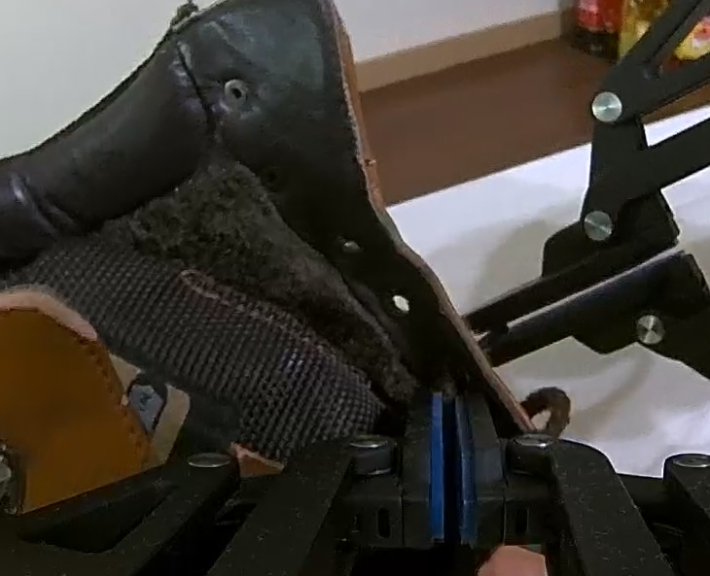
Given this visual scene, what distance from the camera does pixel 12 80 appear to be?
4.727ft

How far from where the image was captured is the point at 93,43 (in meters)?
1.45

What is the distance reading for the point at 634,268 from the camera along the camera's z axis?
0.17m

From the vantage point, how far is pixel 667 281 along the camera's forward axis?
167 mm

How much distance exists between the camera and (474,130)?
1534 mm

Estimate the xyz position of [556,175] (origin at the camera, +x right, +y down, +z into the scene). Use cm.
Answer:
(12.2, -6.8, 42.8)

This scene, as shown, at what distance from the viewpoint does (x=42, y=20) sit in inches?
54.16

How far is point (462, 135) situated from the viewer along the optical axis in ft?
5.00

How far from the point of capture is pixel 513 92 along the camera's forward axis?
1.60 metres

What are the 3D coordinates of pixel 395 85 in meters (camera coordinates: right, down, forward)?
(0.092, -0.479, 1.693)

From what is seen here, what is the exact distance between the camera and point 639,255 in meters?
0.17
